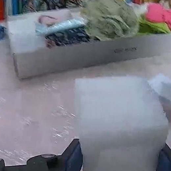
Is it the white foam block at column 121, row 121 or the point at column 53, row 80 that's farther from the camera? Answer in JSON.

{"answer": "point at column 53, row 80"}

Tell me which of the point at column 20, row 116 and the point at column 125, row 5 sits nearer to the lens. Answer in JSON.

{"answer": "point at column 20, row 116"}

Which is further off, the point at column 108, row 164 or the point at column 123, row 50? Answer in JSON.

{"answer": "point at column 123, row 50"}

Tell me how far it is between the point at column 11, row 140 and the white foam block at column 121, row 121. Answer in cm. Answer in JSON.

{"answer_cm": 12.8}

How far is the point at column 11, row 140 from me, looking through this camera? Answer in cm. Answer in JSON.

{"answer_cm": 21.0}

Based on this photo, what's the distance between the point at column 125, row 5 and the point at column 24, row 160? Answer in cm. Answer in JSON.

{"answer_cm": 24.2}

